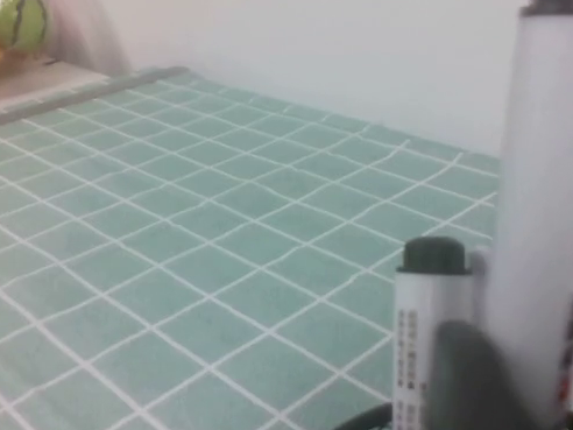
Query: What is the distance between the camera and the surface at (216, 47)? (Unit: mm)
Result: ~724 millimeters
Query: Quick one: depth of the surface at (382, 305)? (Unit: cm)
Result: ~38.6 centimeters
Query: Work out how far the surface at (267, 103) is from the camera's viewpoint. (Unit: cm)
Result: ~72.0 centimeters
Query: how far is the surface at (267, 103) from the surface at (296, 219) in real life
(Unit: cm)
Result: ~26.2 centimeters
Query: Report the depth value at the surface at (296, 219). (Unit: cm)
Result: ~48.7 centimeters
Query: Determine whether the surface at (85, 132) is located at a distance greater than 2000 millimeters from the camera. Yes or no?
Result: No
